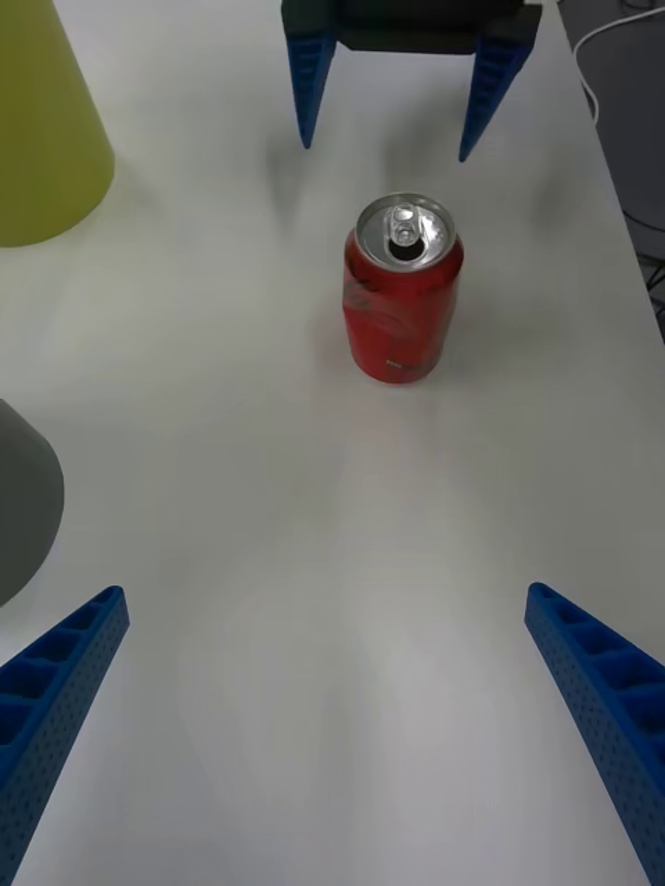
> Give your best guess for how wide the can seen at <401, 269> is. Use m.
0.061 m.
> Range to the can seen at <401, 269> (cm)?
26.7 cm.
